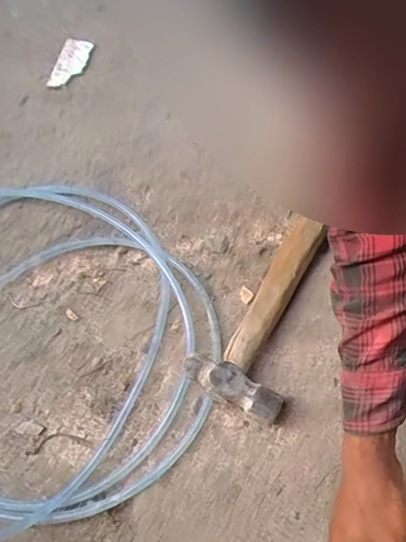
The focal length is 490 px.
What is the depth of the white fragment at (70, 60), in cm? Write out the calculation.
Endpoints: (79, 39), (57, 88)
True span ≈ 7.6 cm
Apparent span = √((79 − 57)² + (88 − 39)²) = 54 px
Distance from the camera = focal length × true span / apparent span = 490 × 7.6 / 54 = 69.0 cm
